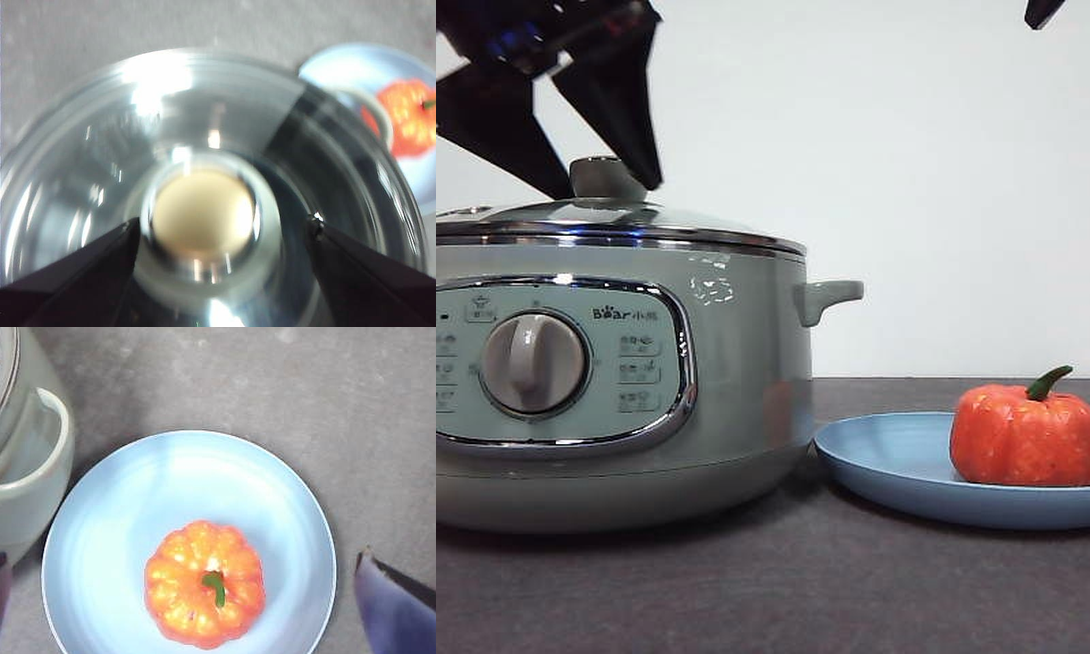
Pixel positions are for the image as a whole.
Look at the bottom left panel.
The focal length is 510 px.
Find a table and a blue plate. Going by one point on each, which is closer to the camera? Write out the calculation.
Table: at (324, 333), depth ≈ 45.6 cm
Blue plate: at (108, 536), depth ≈ 38.7 cm
Compare the depths: 38.7 < 45.6
Answer: blue plate
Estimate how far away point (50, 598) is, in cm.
35.4
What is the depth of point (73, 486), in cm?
40.8
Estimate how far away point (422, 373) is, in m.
0.43
